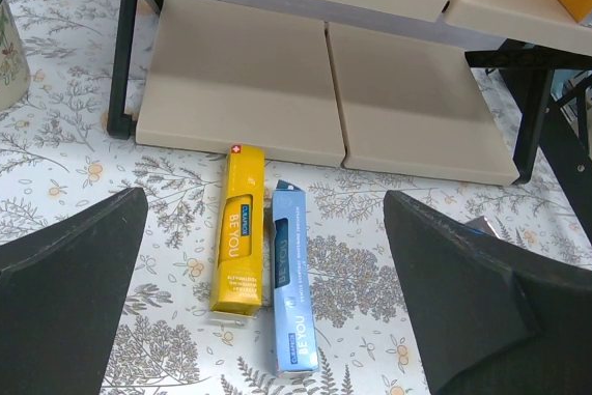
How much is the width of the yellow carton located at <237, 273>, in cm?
4.2 centimeters
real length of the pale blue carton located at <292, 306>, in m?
0.167 meters
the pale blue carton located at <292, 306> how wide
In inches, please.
1.2 inches
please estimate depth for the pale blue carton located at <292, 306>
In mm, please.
334 millimeters
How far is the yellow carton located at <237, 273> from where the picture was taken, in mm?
344 millimeters
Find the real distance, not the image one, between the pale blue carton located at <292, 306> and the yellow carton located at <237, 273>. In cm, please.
5.3 centimeters
